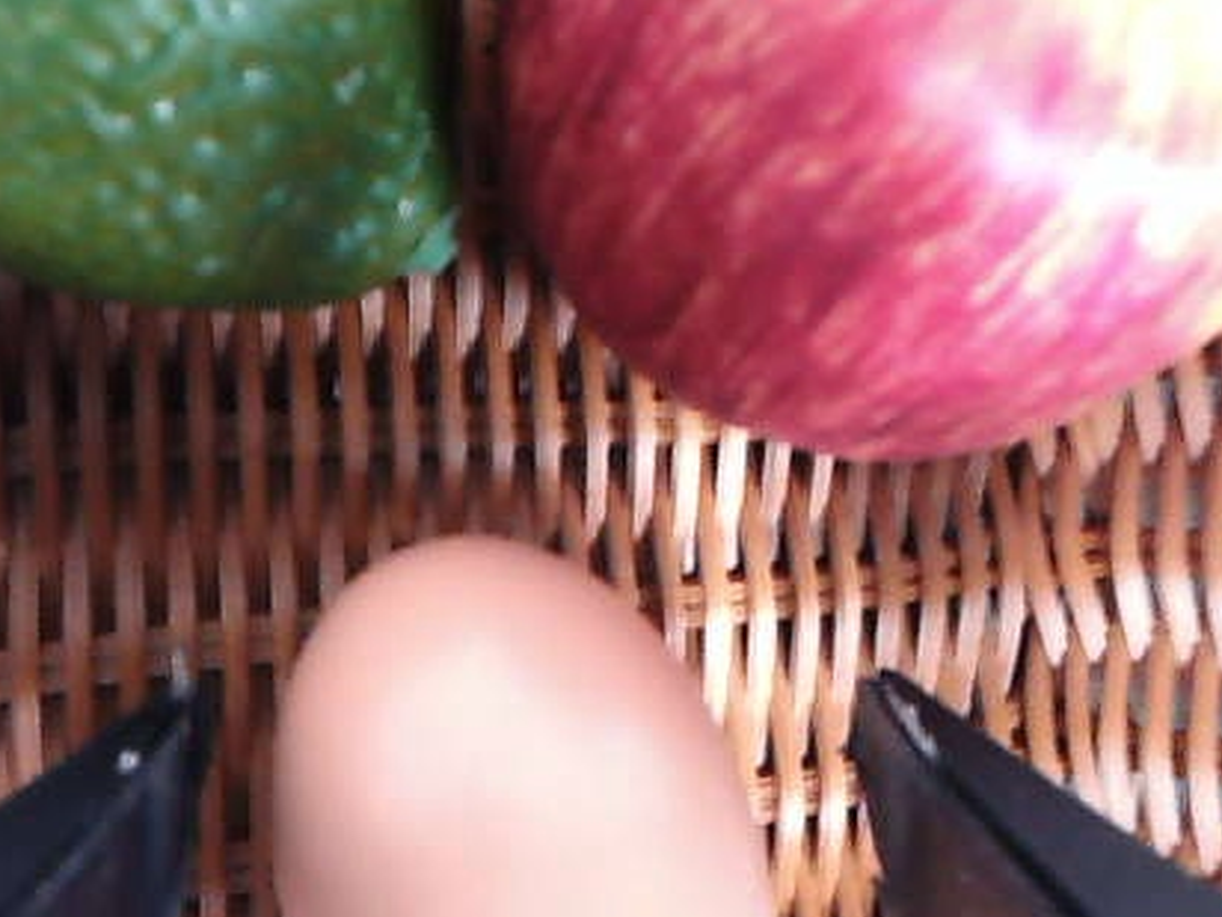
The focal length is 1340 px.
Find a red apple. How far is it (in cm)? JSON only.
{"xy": [968, 31], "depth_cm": 8.2}
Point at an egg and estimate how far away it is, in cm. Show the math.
Pixel: (520, 856)
Edges: (274, 822), (751, 822)
Size in pixels = 751 − 274 = 477 px
Real size ≈ 4.1 cm
Distance from the camera = focal length × real size ÷ size in pixels = 1340 × 4.1 ÷ 477 = 11.5 cm
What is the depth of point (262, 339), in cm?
14.4
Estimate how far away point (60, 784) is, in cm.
10.2
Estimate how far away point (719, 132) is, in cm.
8.9
